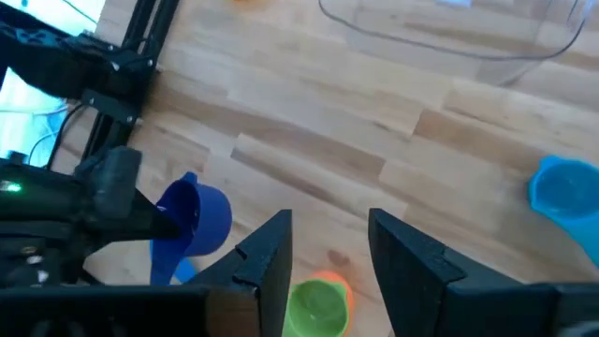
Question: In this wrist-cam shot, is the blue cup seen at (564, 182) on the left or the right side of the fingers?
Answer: Right.

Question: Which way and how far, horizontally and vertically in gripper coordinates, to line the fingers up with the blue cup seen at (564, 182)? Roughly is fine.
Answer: Right: 0.27 m; down: 0.07 m.

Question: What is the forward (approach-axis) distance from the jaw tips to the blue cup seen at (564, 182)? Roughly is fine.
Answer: Approximately 0.21 m.

